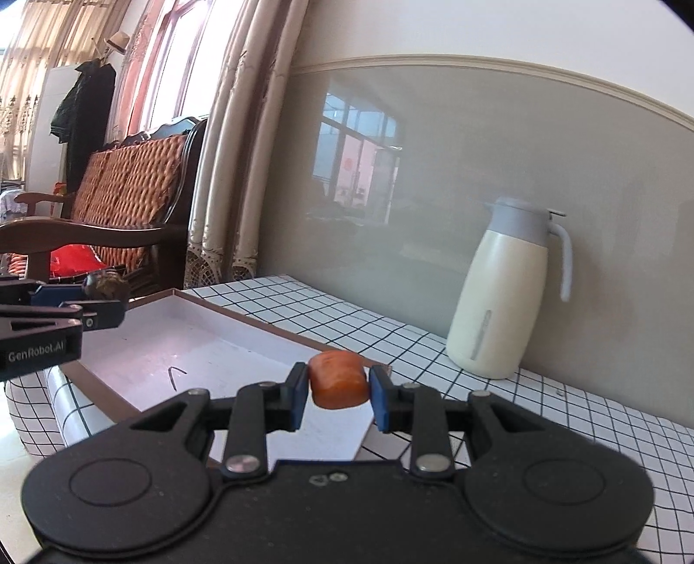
Comparing how far the spot at pixel (322, 93) and the orange fruit chunk at (336, 383) are from the camera, the farther is the spot at pixel (322, 93).
Comparing how far the spot at pixel (181, 453) and the shallow brown-rimmed tray at (260, 324) are from the camera, the farther is the shallow brown-rimmed tray at (260, 324).
Comparing how far the spot at pixel (283, 367) and the spot at pixel (399, 227) are from the camera, the farther is the spot at pixel (399, 227).
Comparing how far the spot at pixel (607, 263) and the spot at pixel (172, 417) are from the camera, the farther is the spot at pixel (607, 263).
The 3D distance between the shallow brown-rimmed tray at (260, 324) and the orange fruit chunk at (336, 383) comes to 29 centimeters.
The distance from the camera to the spot at pixel (504, 274) is 43 centimeters.
The distance separating the spot at pixel (172, 417) and the spot at pixel (399, 227) is roughly 61 centimeters.
The actual distance between the spot at pixel (181, 453) and the spot at pixel (283, 367) is close to 35 centimeters.
